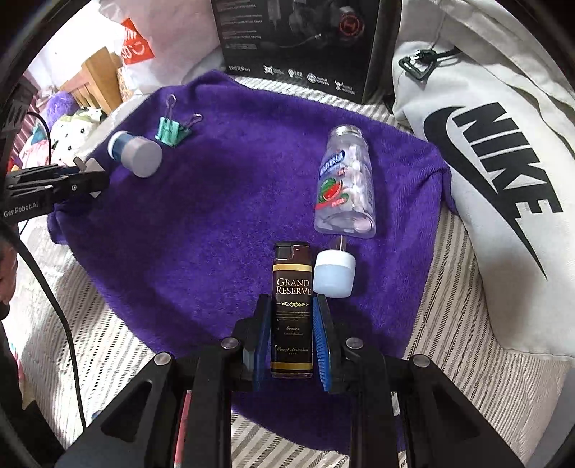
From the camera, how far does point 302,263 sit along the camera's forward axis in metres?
0.125

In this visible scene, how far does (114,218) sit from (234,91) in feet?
0.558

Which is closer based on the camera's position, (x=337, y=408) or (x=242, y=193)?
(x=337, y=408)

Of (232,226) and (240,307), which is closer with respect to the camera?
(240,307)

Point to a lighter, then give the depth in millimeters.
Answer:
[292,309], 116 millimeters

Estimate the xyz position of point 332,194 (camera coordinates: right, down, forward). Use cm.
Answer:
(2.4, -2.9, 12.5)

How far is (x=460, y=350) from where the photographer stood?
0.113 m

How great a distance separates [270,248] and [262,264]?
0.011m

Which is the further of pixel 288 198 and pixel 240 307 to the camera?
pixel 288 198

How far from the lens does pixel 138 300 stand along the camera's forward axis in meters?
0.131

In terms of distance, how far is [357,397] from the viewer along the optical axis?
0.054 metres

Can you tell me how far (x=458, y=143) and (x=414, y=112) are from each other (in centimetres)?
5.7

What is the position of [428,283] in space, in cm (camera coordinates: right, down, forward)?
(9.8, 2.8, 13.5)

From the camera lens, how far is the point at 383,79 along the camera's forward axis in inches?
7.56

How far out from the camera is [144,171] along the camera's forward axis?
0.165 metres

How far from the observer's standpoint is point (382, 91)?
0.702ft

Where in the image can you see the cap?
[333,274]

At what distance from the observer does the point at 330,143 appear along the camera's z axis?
14.7 centimetres

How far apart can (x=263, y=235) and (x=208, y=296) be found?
0.054 meters
